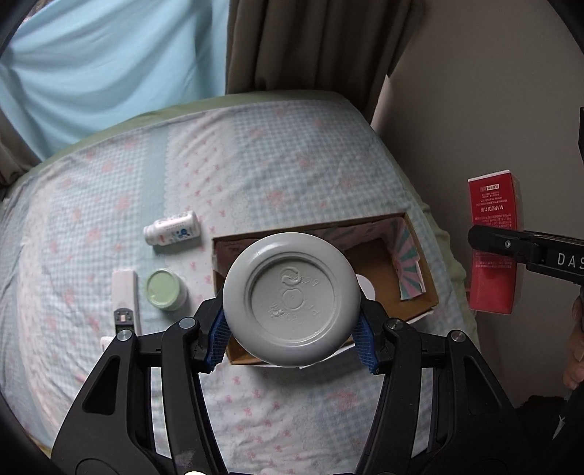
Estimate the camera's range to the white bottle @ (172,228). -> 37.8 cm
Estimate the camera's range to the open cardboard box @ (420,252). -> 33.5 cm
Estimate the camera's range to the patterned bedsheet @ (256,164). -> 51.7 cm
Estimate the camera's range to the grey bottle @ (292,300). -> 8.7 cm
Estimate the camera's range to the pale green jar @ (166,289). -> 33.4 cm
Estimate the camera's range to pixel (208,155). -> 51.7 cm
